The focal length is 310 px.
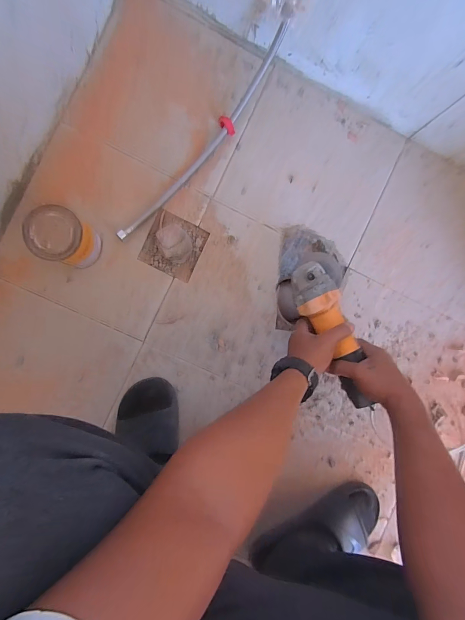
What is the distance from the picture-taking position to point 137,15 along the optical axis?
555 millimetres

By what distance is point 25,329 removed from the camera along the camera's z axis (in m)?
0.541

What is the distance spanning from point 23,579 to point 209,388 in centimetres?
41.9

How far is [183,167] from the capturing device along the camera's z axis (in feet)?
1.872

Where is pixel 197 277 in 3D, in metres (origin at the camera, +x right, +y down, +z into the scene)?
(-0.067, -0.060, 0.579)

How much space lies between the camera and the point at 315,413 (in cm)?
60.5

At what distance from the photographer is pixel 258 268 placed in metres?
0.592

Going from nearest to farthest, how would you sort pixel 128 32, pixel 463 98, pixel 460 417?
pixel 463 98
pixel 128 32
pixel 460 417

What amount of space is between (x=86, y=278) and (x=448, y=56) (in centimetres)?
67.4

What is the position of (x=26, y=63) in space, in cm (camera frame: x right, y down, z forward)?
(-29.4, -35.0, 43.6)

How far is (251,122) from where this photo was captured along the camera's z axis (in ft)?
1.916

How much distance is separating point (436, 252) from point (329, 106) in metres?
0.365

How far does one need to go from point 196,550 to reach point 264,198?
543 mm

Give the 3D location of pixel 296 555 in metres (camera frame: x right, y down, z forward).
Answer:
(0.106, 0.405, 0.506)

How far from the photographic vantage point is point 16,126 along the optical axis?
46.8cm

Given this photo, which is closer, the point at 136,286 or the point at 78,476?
the point at 78,476

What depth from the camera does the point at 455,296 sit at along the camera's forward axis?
63.5 centimetres

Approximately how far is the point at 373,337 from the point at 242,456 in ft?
1.384

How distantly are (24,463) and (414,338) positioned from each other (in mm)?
668

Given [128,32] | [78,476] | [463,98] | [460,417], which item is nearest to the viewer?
[78,476]

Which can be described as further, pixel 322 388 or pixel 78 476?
pixel 322 388

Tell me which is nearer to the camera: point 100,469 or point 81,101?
point 100,469

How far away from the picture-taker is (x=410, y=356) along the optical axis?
2.059 feet
